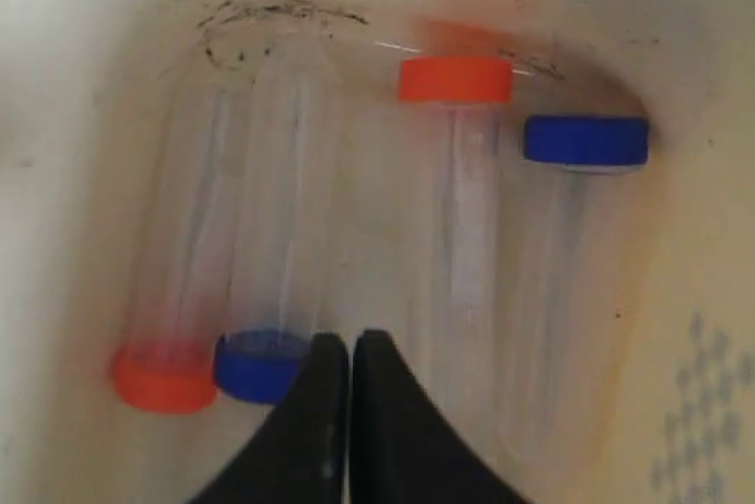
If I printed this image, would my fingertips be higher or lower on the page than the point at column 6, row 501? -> In the image, the fingertips appear higher than the point at column 6, row 501.
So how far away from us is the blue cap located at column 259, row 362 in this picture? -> Approximately 251 mm.
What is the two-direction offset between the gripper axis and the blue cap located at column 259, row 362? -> You'd move 32 mm left and 71 mm down.
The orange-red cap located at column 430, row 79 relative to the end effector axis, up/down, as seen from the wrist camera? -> Go 28 mm up.
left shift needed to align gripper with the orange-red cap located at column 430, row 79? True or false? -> false
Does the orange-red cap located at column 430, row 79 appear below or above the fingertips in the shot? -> The orange-red cap located at column 430, row 79 appears above the fingertips in the shot.
